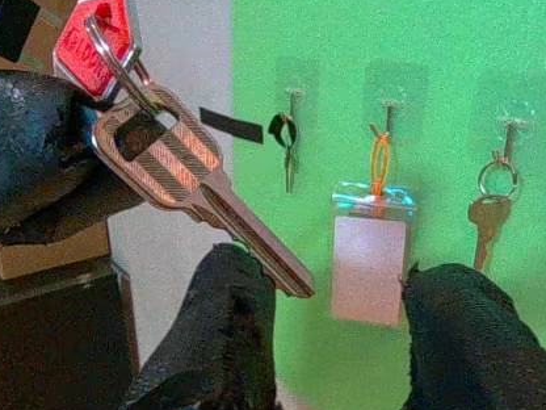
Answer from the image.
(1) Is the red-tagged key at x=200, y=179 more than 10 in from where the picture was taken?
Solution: No.
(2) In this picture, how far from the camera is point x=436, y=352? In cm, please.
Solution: 7.7 cm.
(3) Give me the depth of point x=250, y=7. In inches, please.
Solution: 16.3 in.
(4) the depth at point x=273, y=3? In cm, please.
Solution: 39.0 cm.
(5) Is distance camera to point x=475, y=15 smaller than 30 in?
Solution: Yes.
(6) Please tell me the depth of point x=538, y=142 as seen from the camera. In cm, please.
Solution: 25.3 cm.
